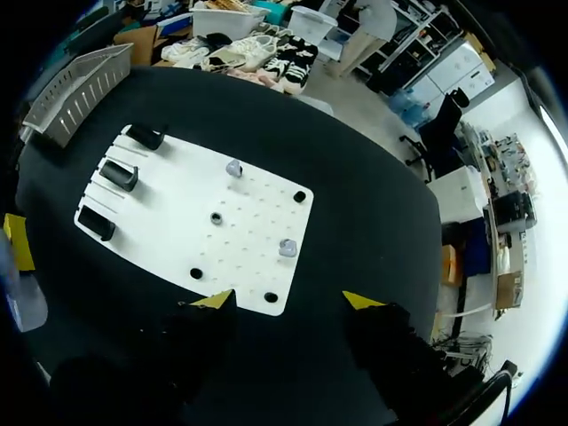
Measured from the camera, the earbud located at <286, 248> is 17.5 cm away.
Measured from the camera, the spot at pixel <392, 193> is 31.4 cm away.
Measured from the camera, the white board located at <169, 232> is 16.9 cm away.
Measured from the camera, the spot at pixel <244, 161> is 22.7 cm away.
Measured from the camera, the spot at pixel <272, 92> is 28.0 cm away.
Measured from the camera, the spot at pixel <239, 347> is 17.0 cm away.
